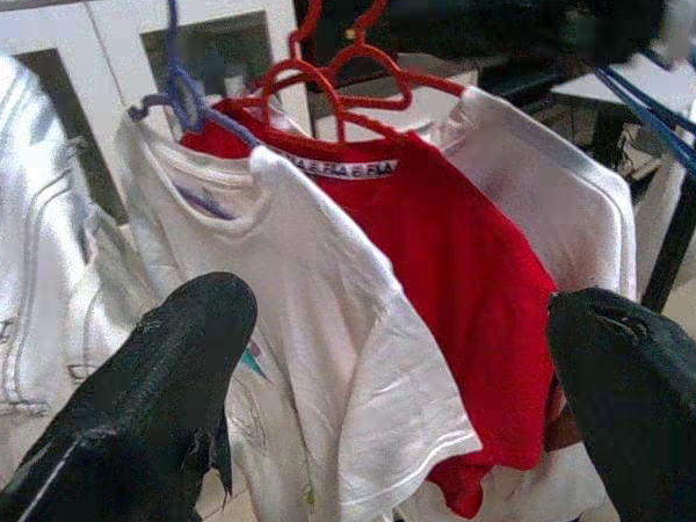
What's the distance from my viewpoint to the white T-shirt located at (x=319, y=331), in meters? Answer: Its depth is about 0.328 meters.
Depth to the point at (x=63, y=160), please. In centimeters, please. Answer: Roughly 25.2 centimeters.
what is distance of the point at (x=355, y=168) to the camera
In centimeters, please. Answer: Around 34.4 centimeters.
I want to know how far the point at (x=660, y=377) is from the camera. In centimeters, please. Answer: I'd say 6.6 centimeters.
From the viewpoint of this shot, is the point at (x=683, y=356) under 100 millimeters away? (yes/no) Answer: yes
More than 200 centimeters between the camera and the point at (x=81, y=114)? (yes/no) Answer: no
